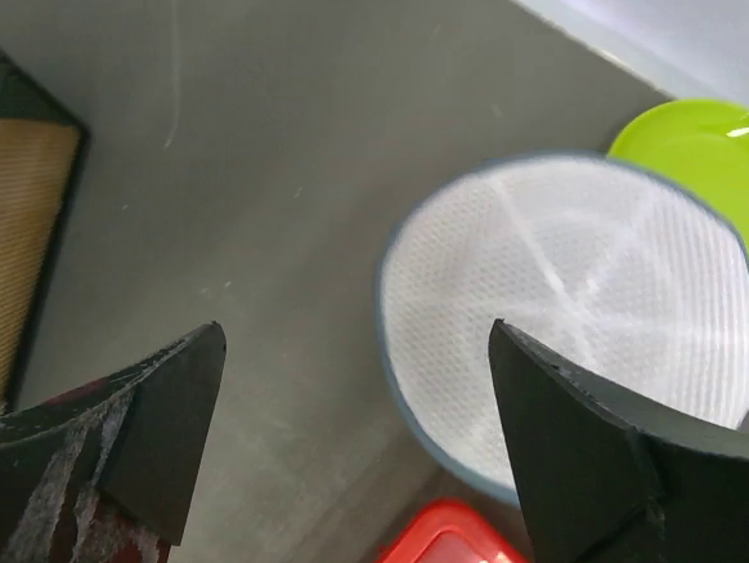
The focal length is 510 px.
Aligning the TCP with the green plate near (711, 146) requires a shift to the right.
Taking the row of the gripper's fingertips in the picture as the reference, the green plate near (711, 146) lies above it.
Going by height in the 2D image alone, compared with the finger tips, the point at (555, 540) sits lower.
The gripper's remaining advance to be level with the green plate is 23 cm.
